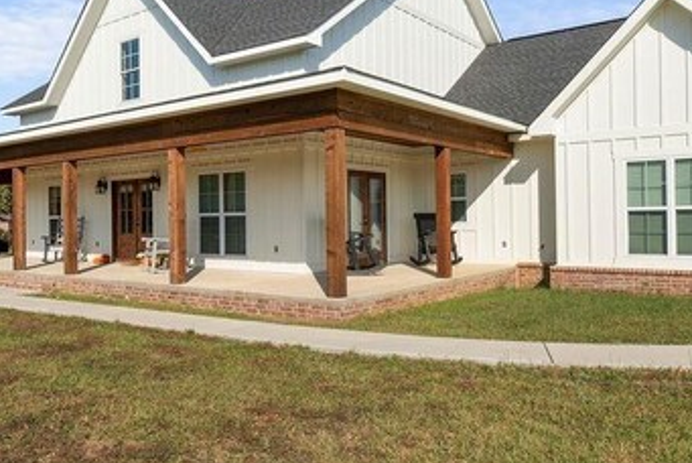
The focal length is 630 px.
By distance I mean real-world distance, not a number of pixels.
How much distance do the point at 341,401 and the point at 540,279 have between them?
945cm

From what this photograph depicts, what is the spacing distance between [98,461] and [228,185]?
1096 centimetres

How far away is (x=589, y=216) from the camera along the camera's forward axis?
40.2 ft

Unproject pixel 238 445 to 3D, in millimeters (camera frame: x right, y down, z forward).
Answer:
(-729, 1443, 4448)

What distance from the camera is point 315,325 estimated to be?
9070 mm

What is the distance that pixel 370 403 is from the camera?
5363 mm

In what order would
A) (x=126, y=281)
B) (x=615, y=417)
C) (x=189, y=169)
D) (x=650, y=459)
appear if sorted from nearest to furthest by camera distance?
1. (x=650, y=459)
2. (x=615, y=417)
3. (x=126, y=281)
4. (x=189, y=169)

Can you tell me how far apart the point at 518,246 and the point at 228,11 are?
9985 millimetres

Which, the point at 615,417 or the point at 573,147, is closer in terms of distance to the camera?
the point at 615,417

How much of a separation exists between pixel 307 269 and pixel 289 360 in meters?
6.69

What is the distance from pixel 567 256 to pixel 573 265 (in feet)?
0.65

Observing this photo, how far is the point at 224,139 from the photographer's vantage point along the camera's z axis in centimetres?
1105

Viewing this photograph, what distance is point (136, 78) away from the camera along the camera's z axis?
54.7 ft

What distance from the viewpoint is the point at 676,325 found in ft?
28.0

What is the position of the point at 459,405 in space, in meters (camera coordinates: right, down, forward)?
(0.92, 1.39, 5.24)

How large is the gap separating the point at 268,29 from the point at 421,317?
8197 mm

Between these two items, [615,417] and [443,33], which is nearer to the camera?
[615,417]

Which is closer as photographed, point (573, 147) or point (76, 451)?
point (76, 451)

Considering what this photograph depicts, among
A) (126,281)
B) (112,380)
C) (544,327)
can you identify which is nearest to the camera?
(112,380)

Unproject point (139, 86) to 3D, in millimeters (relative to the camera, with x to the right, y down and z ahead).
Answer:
(-5487, -3878, 16604)

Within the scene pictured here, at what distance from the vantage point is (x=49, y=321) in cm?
963

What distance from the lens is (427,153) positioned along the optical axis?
15805 millimetres

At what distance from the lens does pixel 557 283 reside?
498 inches
